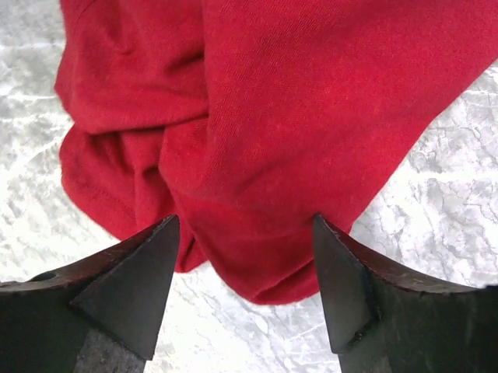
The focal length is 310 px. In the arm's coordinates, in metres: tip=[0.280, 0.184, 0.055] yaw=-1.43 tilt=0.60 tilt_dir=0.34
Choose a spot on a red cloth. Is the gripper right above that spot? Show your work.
Red cloth: pixel (244, 118)
Spot straight below the gripper: (244, 222)
Error right in the image ≈ 0.004 m
Error up in the image ≈ 0.051 m
Image right, in the arm's axes = (cos(yaw), sin(yaw)) = (cos(-1.43), sin(-1.43)) = (0.140, -0.990)
Image up, in the arm's axes = (-sin(yaw), cos(yaw)) = (0.990, 0.140)
Move = error right · image right + error up · image up = 0.004 · (0.140, -0.990) + 0.051 · (0.990, 0.140) = (0.051, 0.003) m
Goal = tip + move = (0.280, 0.184) + (0.051, 0.003) = (0.331, 0.187) m
Length of the move = √(0.051² + 0.003²) = 0.051 m
Lined up (within 0.02 m)? 0.051 ≥ 0.02, so no
